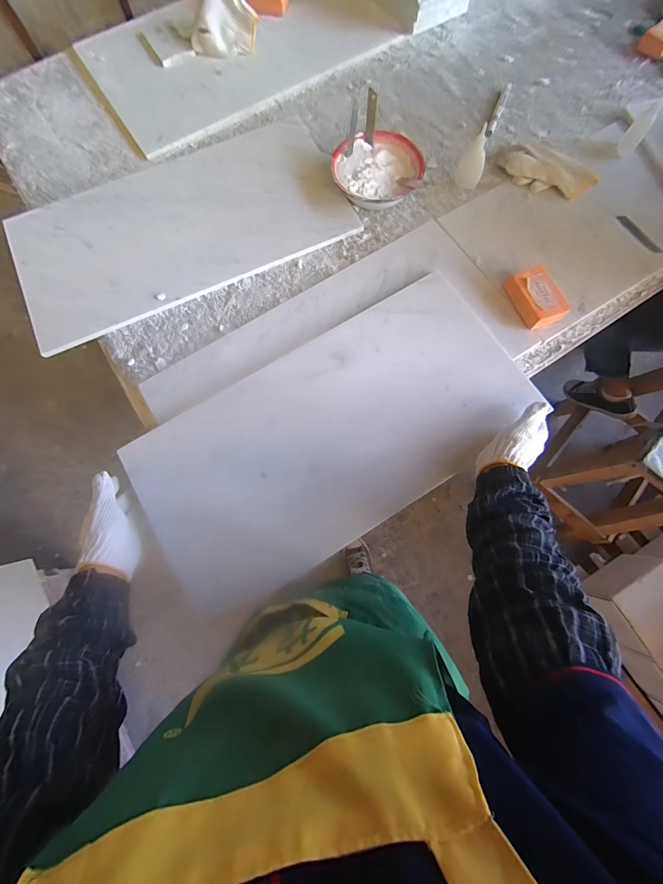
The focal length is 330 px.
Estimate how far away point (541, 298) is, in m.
0.540
